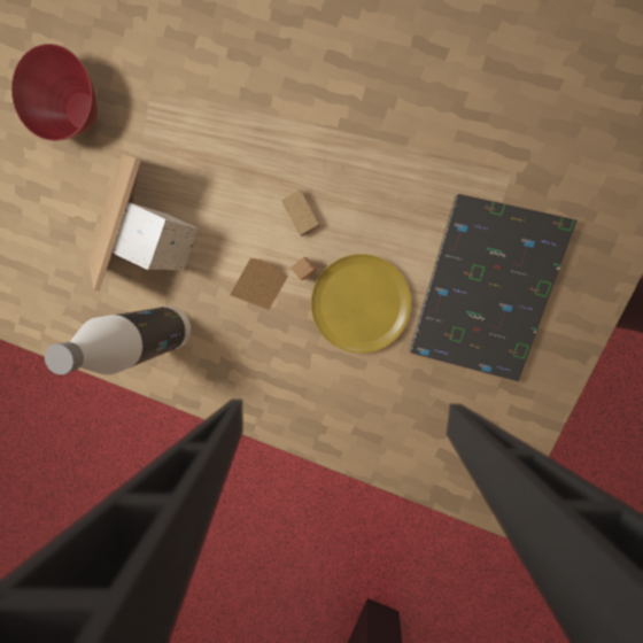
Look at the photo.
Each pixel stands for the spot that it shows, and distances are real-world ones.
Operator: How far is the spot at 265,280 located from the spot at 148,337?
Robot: 16.1cm.
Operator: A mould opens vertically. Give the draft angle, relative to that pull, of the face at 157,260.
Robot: 1°.
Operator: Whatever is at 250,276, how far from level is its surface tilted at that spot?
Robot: 46°.
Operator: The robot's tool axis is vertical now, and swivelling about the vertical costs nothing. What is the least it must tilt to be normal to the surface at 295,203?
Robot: 0°.
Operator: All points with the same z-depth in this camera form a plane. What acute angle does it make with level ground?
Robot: 11°.
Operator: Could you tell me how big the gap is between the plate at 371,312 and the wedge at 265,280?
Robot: 4.1cm.
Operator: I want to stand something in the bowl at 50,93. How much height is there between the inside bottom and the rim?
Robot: 4.7cm.
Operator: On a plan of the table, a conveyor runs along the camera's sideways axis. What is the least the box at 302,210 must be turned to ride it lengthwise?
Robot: 61°.
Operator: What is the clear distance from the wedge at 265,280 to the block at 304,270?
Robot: 1.5cm.
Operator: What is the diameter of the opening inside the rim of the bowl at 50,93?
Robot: 11.1cm.
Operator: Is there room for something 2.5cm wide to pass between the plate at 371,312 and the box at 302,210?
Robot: Yes.
